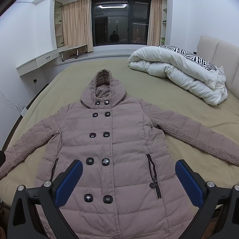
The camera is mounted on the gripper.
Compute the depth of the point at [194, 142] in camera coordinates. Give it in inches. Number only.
14.0

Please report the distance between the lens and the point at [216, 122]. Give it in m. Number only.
0.454

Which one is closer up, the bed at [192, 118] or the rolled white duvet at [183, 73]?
bed

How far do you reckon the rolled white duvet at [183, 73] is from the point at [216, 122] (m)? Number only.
0.452

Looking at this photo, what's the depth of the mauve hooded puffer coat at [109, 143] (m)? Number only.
0.384

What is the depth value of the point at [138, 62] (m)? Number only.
1.023

